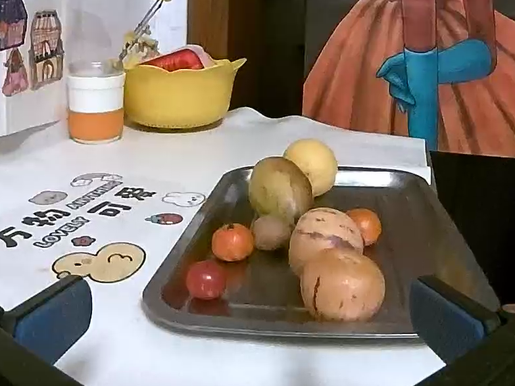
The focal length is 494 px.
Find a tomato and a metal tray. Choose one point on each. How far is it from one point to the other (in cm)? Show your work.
Tomato: pixel (206, 279), depth ≈ 28.6 cm
Metal tray: pixel (416, 215), depth ≈ 41.8 cm
Difference in the image plane ≈ 17.5 cm
Depth difference = 41.8 - 28.6 = 13.2 cm
Straight-line distance = √(difference in the image plane² + depth difference²) = √(17.5² + 13.2²) = 21.9 cm
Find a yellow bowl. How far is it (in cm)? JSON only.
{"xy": [179, 99], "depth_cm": 69.7}
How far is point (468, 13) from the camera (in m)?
0.94
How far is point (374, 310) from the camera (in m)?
0.24
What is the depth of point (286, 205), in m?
0.38
